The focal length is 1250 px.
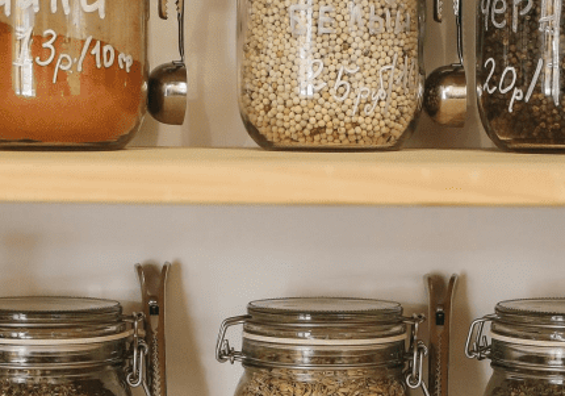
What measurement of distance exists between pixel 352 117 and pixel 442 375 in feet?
0.88

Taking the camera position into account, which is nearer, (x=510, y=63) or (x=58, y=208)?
(x=510, y=63)

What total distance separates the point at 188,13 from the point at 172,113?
13 centimetres

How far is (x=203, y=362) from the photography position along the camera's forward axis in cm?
108

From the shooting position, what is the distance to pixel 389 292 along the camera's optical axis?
1.08 meters

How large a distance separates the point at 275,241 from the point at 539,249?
0.23 m

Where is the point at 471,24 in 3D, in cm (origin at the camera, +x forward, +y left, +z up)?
(108, -16, 15)

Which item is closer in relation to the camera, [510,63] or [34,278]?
[510,63]

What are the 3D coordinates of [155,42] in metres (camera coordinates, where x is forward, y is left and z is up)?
(1.06, 0.11, 0.13)

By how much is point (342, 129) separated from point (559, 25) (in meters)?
0.17

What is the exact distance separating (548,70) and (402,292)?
0.87 feet

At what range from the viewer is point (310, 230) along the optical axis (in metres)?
1.08

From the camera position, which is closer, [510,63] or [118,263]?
[510,63]

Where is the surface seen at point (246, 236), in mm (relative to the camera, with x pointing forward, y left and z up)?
(1076, 31, -33)

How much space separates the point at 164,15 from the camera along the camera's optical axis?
1.04m

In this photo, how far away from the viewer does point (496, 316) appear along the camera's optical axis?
0.99 metres

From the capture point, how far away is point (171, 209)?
1.07 m

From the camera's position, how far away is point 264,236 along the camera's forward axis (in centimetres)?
108

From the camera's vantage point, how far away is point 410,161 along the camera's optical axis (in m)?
0.86

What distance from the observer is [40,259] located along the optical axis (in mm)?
1075

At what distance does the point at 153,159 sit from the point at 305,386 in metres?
0.22
